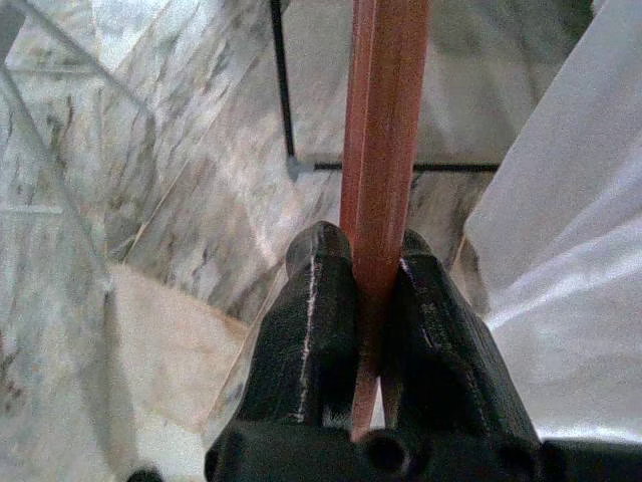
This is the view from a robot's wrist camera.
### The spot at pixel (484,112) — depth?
852 mm

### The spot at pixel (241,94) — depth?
889 mm

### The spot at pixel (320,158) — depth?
830 mm

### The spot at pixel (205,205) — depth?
809 mm

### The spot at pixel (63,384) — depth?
711 mm

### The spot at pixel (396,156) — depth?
66 mm

